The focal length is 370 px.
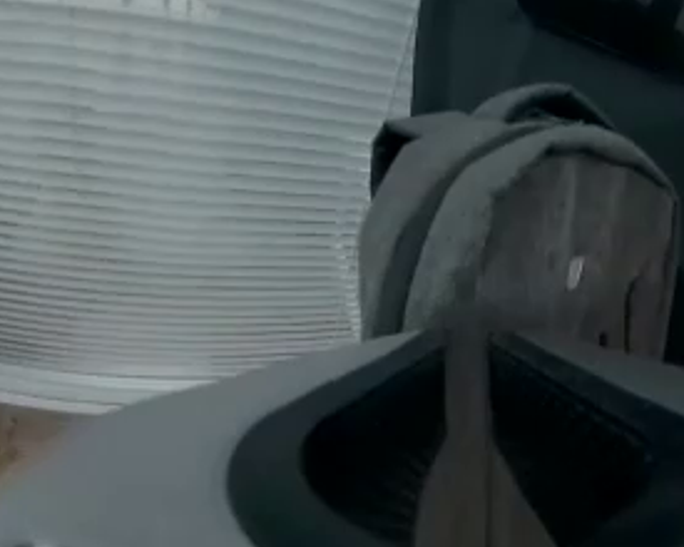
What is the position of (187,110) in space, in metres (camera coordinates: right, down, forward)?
(-0.175, -0.162, 0.392)

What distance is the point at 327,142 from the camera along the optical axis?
42.7 centimetres

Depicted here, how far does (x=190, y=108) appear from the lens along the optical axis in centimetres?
39.0

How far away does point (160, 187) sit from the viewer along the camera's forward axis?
1.474 ft

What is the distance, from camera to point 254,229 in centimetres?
50.2

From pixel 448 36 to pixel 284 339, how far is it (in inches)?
20.16

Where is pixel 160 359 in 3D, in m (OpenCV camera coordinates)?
(-0.292, 0.144, 0.643)

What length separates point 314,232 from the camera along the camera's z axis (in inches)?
20.15

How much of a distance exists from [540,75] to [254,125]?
31.1cm

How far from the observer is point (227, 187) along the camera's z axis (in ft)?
1.505

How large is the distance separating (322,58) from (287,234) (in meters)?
0.231

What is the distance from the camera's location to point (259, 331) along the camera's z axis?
624mm

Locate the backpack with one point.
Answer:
[526, 232]

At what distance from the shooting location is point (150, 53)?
0.346 metres

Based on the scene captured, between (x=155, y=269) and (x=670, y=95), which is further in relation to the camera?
(x=155, y=269)

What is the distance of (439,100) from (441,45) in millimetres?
53

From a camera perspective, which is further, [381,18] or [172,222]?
[172,222]
